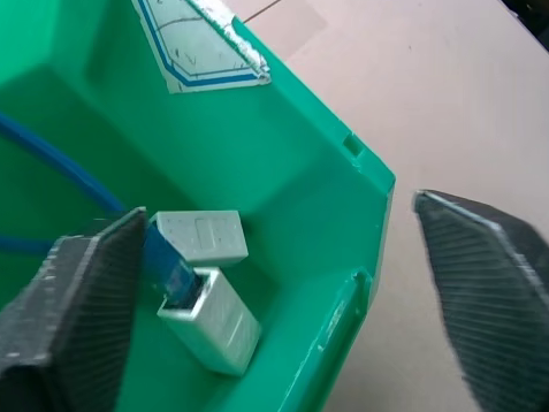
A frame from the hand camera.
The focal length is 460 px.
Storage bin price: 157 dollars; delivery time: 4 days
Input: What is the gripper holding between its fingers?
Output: Nothing
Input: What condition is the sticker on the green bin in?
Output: The sticker is worn and torn along its edge.
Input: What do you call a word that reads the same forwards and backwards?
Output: A palindrome
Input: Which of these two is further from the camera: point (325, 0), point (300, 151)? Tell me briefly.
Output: Between point (325, 0) and point (300, 151), the one lying at greater depth is point (325, 0).
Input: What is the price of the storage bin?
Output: 157 dollars
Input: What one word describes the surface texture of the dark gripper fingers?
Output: Ridged
